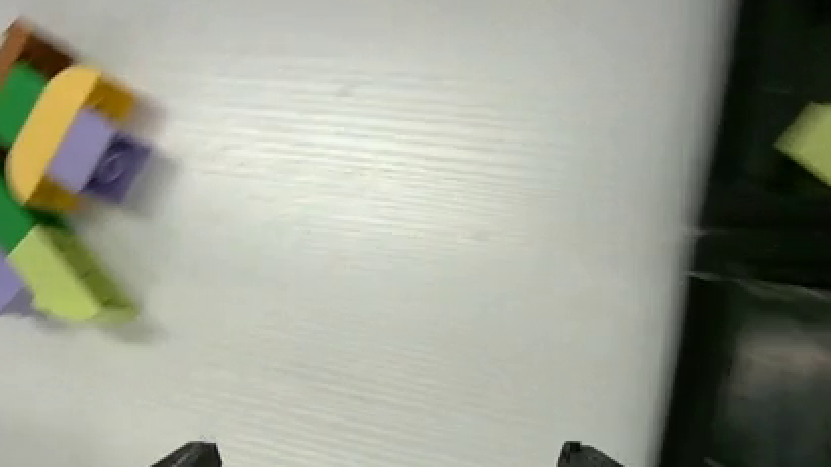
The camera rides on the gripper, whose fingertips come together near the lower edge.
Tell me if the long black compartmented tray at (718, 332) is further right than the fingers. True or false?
True.
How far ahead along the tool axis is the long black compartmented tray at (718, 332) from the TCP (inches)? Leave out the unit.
3.6
